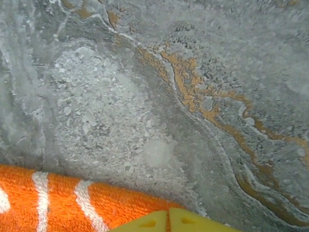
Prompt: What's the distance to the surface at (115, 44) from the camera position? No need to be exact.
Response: about 11 cm

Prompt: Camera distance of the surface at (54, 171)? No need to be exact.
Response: about 12 cm

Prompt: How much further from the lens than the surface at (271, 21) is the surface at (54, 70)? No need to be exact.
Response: about 3 cm

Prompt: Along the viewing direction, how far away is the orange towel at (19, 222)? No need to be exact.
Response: about 12 cm

